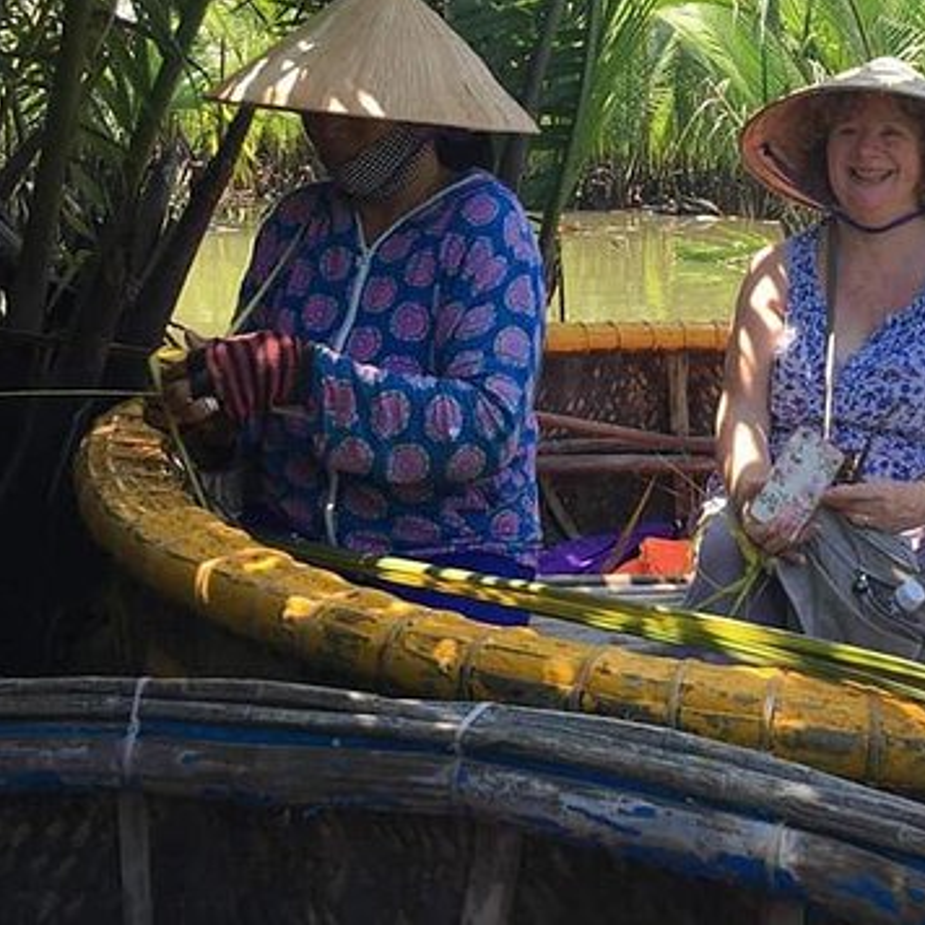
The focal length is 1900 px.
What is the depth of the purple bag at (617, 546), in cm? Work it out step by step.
Edge pixels: (539, 565), (679, 535)
Real size ≈ 29.6 cm
Size in pixels = √((679 - 539)² + (565 - 535)²) = 143 px
Distance from the camera = focal length · real size / size in pixels = 1900 · 29.6 / 143 = 393.3 cm
